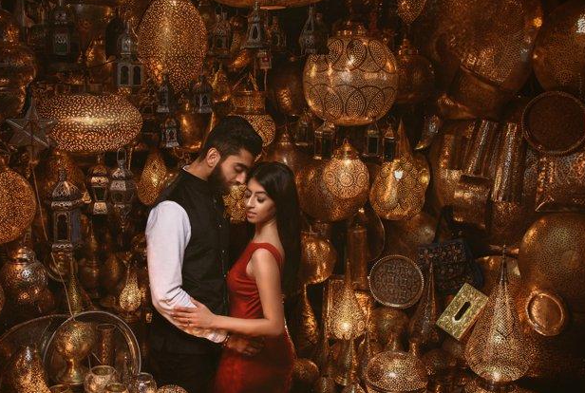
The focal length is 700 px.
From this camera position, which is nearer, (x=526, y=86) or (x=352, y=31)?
(x=352, y=31)

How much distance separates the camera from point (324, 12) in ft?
7.61

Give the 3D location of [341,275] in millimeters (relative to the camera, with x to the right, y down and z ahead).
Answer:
(166, 273, 2445)

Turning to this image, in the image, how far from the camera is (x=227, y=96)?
2143 millimetres

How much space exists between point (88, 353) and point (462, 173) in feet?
4.37

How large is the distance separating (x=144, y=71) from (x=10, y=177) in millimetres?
438

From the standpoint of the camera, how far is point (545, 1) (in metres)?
2.29

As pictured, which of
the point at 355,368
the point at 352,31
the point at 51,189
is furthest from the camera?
the point at 355,368

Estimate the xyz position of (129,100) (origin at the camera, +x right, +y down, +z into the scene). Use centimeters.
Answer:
(-45, -26, 187)

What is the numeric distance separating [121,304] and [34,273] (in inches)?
12.8

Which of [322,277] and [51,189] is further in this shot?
[322,277]

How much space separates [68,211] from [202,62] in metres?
0.53

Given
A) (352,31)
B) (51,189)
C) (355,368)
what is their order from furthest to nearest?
(355,368) → (352,31) → (51,189)

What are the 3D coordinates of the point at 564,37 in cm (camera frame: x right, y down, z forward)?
(73, -43, 197)

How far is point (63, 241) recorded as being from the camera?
5.40 ft

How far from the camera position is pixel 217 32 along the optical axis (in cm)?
188

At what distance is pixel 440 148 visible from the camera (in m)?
2.45

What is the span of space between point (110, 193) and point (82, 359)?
1.61 ft

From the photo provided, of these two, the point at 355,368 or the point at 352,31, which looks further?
the point at 355,368

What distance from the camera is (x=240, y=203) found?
1.99m

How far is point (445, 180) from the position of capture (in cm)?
243

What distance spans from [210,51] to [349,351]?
1.09m

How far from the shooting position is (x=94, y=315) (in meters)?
1.91
